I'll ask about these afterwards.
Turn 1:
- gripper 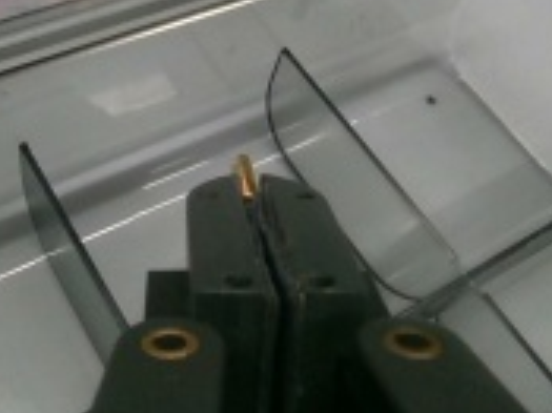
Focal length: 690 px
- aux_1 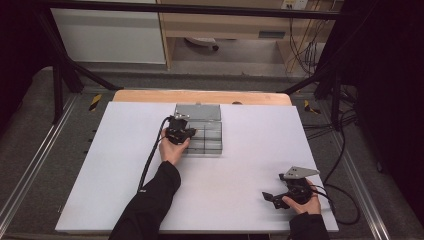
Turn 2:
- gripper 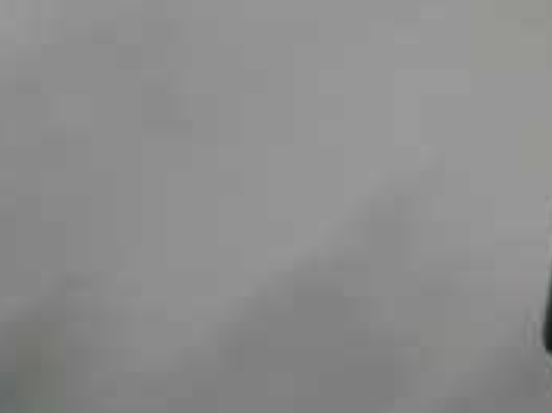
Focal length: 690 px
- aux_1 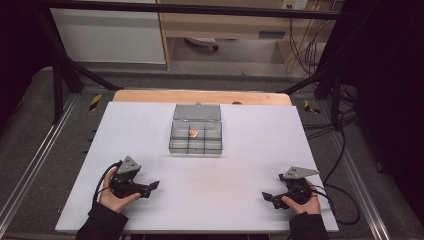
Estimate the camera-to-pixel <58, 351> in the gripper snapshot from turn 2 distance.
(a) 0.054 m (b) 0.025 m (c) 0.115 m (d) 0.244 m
c
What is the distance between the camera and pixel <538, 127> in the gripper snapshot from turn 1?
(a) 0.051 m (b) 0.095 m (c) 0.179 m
c
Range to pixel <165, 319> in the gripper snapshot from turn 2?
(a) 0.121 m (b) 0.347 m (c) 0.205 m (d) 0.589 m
a
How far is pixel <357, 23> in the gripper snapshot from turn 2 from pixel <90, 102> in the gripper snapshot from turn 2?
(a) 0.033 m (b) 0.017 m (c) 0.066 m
c
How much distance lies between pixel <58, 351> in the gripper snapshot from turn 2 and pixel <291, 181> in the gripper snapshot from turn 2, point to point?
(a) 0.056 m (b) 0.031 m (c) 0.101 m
a
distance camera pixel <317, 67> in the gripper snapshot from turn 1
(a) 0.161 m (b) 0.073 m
a
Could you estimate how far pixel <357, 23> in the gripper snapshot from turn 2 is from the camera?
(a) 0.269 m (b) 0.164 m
b
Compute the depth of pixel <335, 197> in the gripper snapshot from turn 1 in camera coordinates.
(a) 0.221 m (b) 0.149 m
b
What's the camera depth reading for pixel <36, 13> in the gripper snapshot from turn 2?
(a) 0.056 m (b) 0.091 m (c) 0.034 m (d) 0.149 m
d
